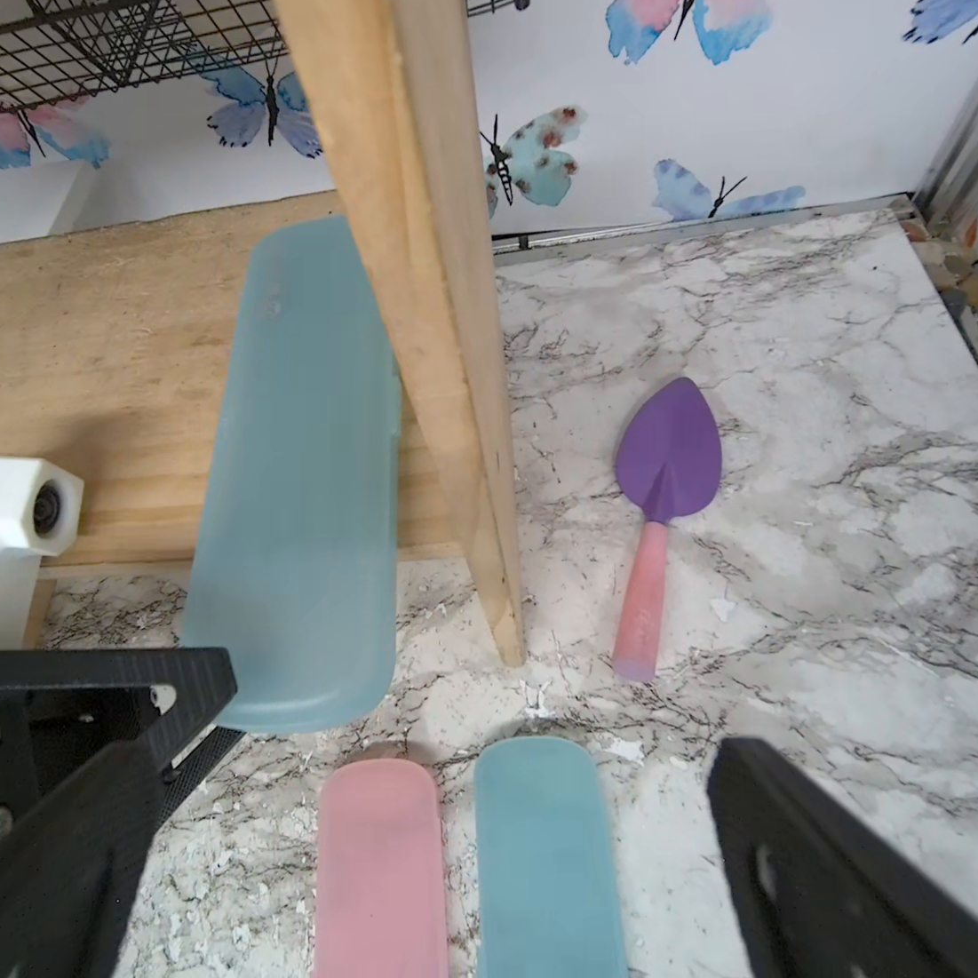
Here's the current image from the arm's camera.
Looking at a transparency of this image from its reverse side, is the pink handle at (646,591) to the right or left?
(A) left
(B) right
-> (A)
With columns numbered from the right edge, is the column shift that would bring the purple trowel to the centre negative or positive?
(A) positive
(B) negative
-> (A)
If the robot was trying to centre the pink handle, did its aim overshoot to the left?
(A) yes
(B) no
-> (A)
Choose true or false: in the wrist camera view, the gripper is to the left of the purple trowel.
(A) true
(B) false
-> (A)
